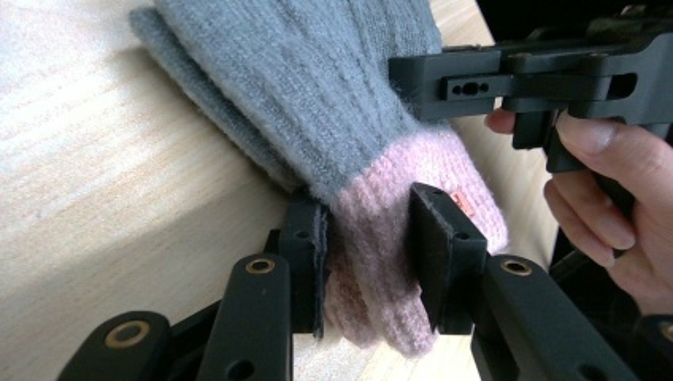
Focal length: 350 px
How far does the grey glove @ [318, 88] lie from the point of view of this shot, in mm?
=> 106 millimeters.
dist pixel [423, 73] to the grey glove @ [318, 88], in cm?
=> 4.3 centimeters.
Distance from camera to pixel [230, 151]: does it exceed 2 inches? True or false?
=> True.
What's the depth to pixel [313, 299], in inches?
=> 3.0 inches.
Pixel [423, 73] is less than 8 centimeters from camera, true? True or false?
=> False.
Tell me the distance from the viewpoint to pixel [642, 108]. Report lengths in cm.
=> 11.7 centimeters.
